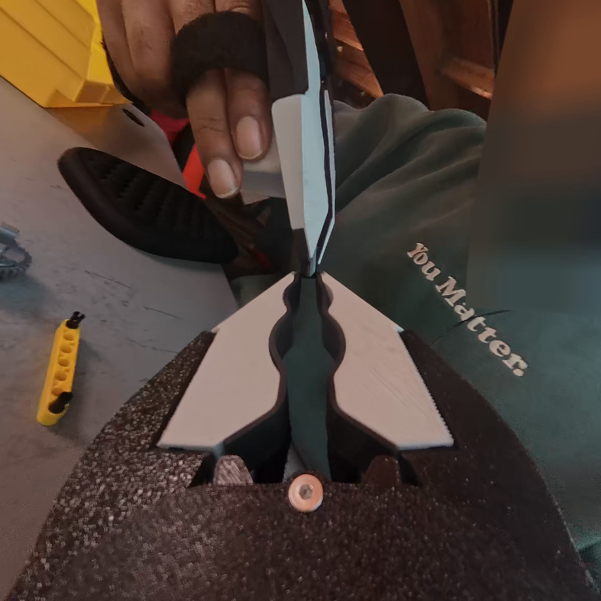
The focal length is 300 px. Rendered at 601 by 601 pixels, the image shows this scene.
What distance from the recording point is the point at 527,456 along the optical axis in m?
0.059

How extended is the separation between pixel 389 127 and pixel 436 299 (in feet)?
0.759

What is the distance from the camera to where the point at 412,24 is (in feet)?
11.321

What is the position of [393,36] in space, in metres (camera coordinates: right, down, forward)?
(1.139, -3.176, 3.575)

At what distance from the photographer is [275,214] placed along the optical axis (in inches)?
15.53

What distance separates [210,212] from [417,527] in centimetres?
41.2

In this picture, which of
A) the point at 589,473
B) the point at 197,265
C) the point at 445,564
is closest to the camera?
the point at 445,564

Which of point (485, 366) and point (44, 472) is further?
point (485, 366)

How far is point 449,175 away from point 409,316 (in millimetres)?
150

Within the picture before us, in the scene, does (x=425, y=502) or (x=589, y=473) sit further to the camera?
(x=589, y=473)

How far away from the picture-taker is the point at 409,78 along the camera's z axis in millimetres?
3897

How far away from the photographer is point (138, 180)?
30.8 cm

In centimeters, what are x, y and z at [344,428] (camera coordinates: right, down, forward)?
(1.1, 3.1, 7.0)

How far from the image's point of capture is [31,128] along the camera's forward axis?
10.72 inches

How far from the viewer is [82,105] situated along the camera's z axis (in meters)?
0.376

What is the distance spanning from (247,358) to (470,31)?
485.1 cm

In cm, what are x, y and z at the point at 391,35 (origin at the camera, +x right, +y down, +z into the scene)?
(111.3, -318.5, 356.6)

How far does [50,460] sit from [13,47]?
367 millimetres

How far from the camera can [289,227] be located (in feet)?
1.285

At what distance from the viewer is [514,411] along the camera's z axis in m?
0.189

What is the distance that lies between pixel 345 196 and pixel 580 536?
0.332m

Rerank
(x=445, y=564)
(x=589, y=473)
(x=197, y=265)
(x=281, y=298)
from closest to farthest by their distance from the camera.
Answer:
1. (x=445, y=564)
2. (x=281, y=298)
3. (x=589, y=473)
4. (x=197, y=265)

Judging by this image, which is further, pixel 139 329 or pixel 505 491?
pixel 139 329
